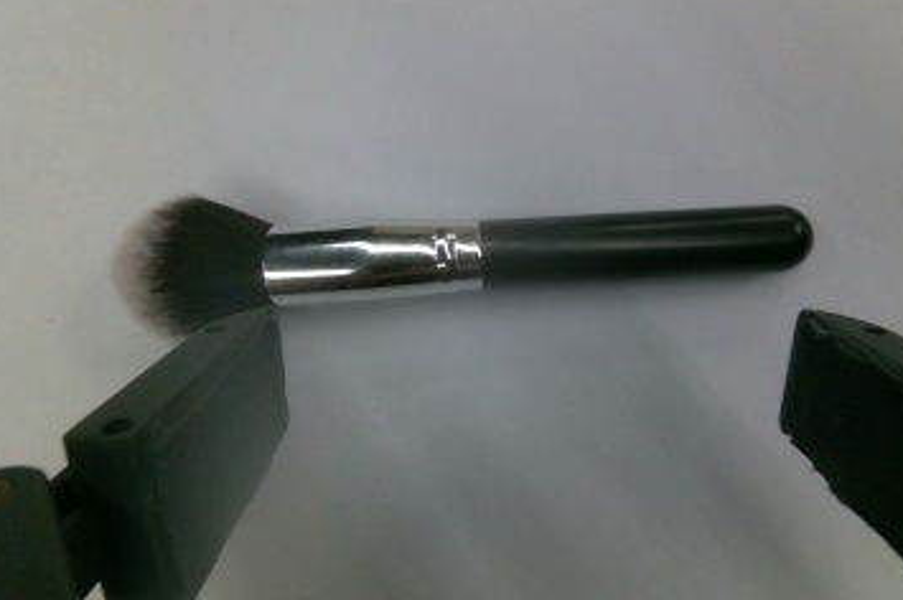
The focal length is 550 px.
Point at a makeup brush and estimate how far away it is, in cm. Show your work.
Pixel: (222, 263)
Edges: (127, 271), (712, 208)
Apparent size = √((712 − 127)² + (271 − 208)²) = 588 px
Actual size ≈ 13.8 cm
Depth = focal length × actual size / apparent size = 550 × 13.8 / 588 = 12.9 cm
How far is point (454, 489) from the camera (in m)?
0.143
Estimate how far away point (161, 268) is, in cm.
12.4
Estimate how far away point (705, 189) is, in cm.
14.3
